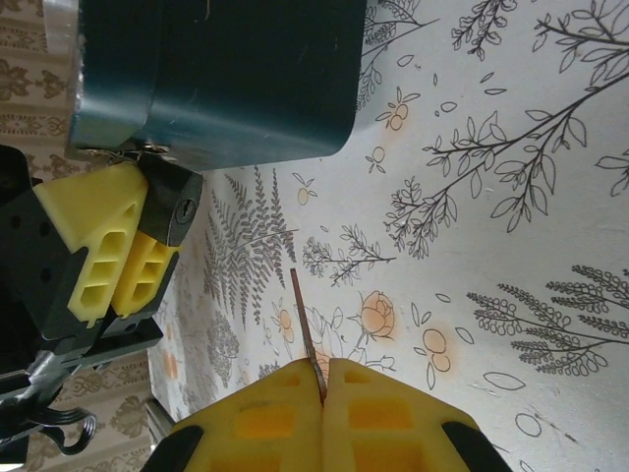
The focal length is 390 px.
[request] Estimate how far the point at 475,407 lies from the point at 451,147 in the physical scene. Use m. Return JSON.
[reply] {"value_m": 0.075}
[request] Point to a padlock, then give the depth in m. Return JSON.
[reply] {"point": [180, 214], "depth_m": 0.156}
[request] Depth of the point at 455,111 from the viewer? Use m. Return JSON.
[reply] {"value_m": 0.106}
